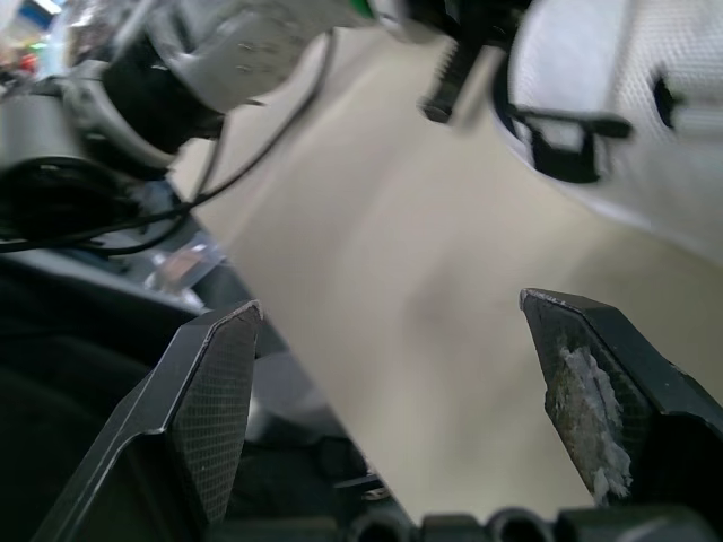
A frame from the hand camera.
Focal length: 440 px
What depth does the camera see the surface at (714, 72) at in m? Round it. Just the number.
0.08

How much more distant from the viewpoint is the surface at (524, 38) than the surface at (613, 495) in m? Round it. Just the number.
0.05

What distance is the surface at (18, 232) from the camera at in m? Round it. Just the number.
0.23

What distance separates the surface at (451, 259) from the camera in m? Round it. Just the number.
0.18

